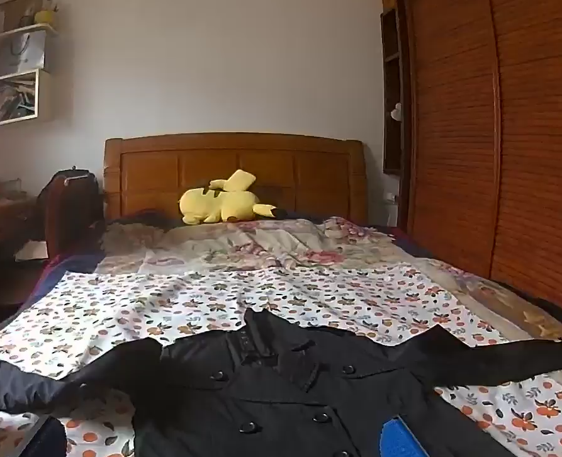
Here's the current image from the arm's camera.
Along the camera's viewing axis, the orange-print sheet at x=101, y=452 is 40.2 cm out.
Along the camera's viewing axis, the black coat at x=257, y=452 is 42.0 cm out.
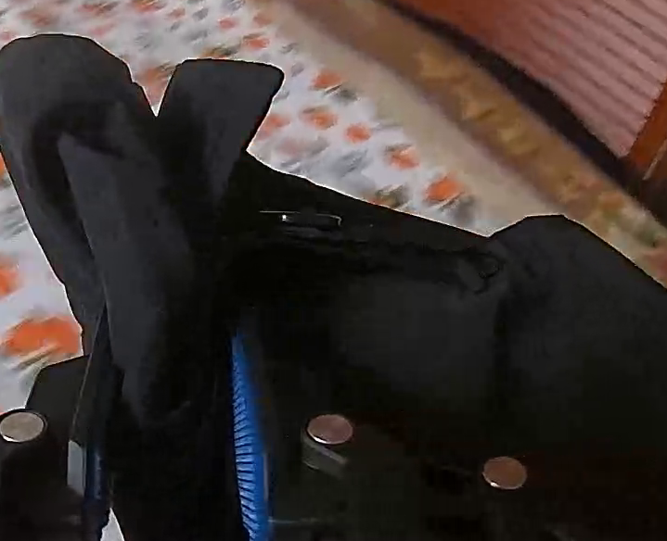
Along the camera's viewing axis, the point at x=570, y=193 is 54.9 cm out.
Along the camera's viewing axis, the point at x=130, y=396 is 9.5 cm out.
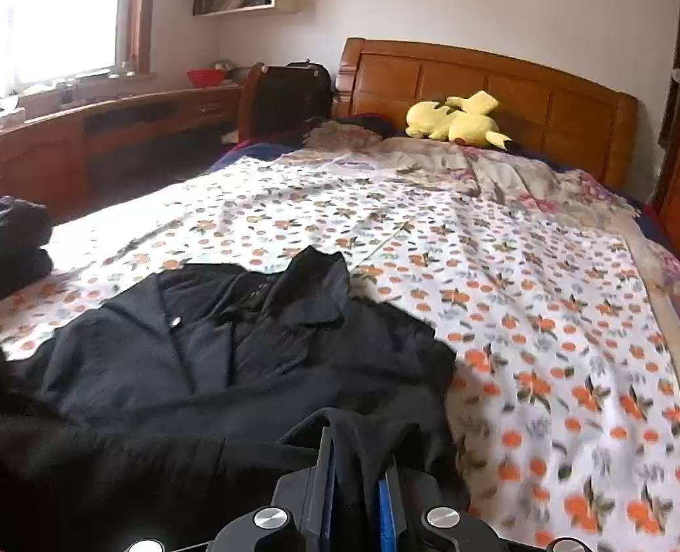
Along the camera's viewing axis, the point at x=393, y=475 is 9.0 cm out.
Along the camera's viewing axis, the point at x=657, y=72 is 135.4 cm out.
